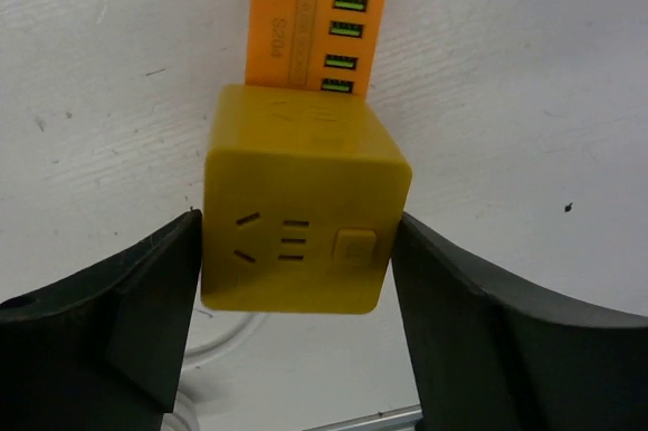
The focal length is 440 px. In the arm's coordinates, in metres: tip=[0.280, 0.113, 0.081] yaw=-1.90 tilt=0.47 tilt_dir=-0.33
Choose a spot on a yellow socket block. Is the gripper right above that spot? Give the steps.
Yellow socket block: pixel (306, 188)
Spot straight below the gripper: (295, 222)
Gap right in the picture ≈ 0.004 m
Gap up in the picture ≈ 0.020 m
Picture right, in the arm's axes = (cos(yaw), sin(yaw)) = (cos(-1.90), sin(-1.90)) = (-0.323, -0.946)
Picture up, in the arm's axes = (-sin(yaw), cos(yaw)) = (0.946, -0.323)
Move = gap right · picture right + gap up · picture up = 0.004 · (-0.323, -0.946) + 0.020 · (0.946, -0.323) = (0.018, -0.010) m
New position = tip + move = (0.280, 0.113) + (0.018, -0.010) = (0.298, 0.103) m
Distance to move = √(0.018² + (-0.010)²) = 0.021 m
Lined up (within 0.02 m)? 0.021 ≥ 0.02, so no
